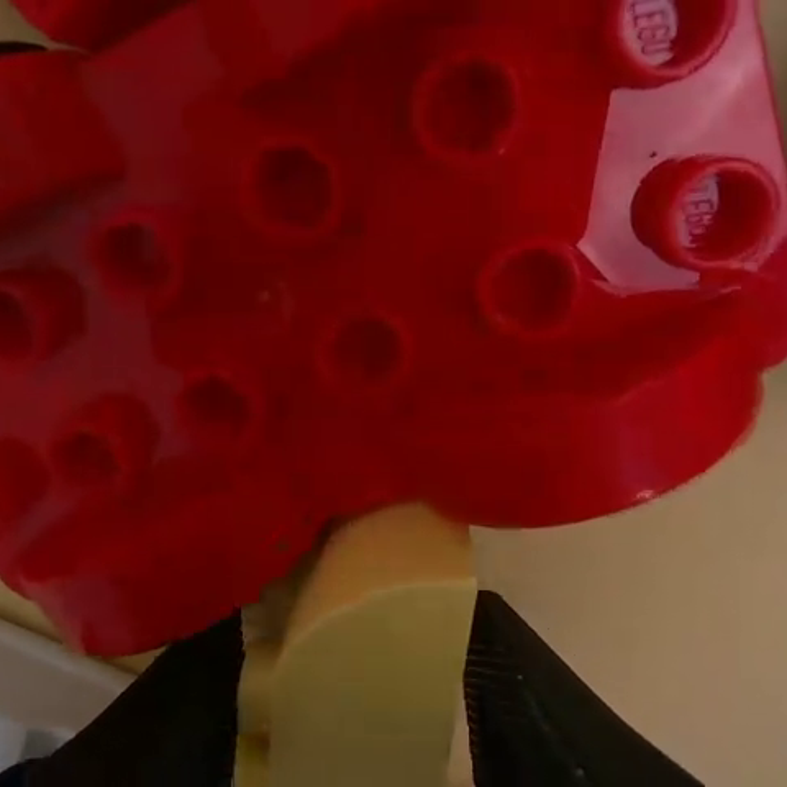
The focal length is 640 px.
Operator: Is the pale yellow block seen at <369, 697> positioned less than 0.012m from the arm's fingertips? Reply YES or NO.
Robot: NO
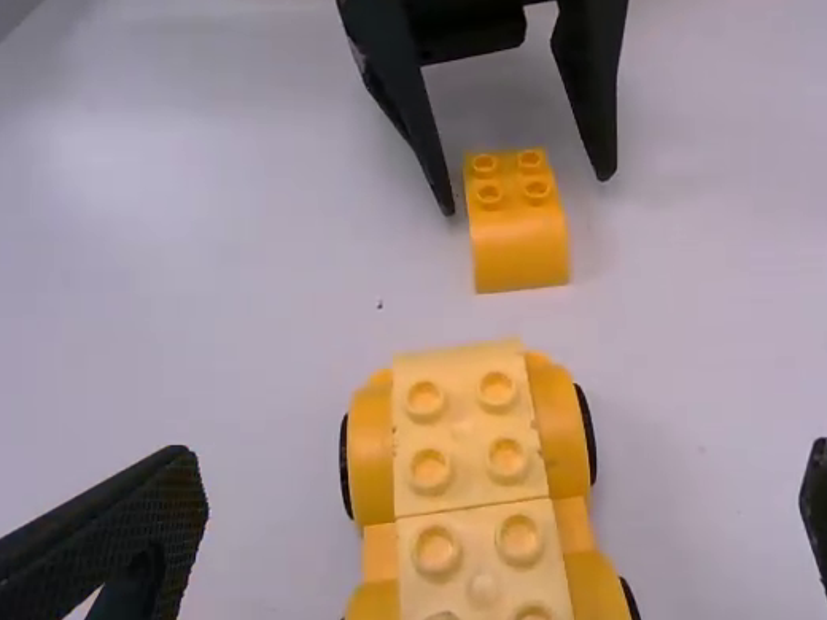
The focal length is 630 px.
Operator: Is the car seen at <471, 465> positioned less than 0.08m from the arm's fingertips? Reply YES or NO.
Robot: YES
